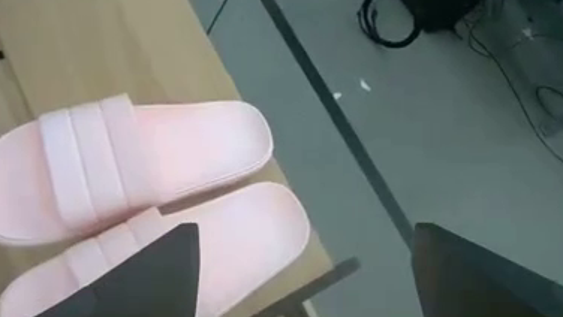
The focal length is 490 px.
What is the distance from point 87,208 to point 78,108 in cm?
8.1

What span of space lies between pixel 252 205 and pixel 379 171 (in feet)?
5.142

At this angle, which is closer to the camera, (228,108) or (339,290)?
(228,108)

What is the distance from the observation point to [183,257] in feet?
0.287

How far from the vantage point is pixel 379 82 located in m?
2.163

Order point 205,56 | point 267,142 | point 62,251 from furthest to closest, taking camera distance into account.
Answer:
1. point 205,56
2. point 267,142
3. point 62,251

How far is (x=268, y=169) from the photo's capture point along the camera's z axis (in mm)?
456

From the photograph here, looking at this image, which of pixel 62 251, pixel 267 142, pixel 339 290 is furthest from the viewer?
pixel 339 290

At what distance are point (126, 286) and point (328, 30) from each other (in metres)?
2.191

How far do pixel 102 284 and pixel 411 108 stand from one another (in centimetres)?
219.8

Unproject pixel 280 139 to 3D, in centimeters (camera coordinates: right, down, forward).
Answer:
(-0.4, -6.8, 178.2)

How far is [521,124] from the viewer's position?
2.479 meters

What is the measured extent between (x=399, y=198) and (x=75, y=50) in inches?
63.83

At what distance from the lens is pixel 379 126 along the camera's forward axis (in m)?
2.038

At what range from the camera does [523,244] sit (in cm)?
209.7

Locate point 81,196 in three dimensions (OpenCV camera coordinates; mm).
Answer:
(-141, 27, 340)

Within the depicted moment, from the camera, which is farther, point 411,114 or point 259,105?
point 411,114

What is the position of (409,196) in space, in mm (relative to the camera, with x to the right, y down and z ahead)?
(504, 151, 1938)

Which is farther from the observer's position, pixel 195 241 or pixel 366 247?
pixel 366 247

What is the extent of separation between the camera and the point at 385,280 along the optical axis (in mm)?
1713

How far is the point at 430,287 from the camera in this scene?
0.099 m

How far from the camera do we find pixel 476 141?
89.32 inches

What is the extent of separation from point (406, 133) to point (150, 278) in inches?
82.41
